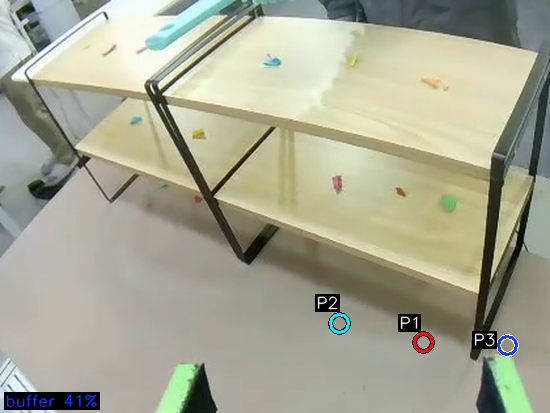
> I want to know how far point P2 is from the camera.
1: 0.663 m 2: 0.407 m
1: 0.663 m
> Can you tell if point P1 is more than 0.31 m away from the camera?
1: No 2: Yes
2: Yes
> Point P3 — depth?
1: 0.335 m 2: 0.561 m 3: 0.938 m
2: 0.561 m
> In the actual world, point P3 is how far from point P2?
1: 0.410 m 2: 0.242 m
2: 0.242 m
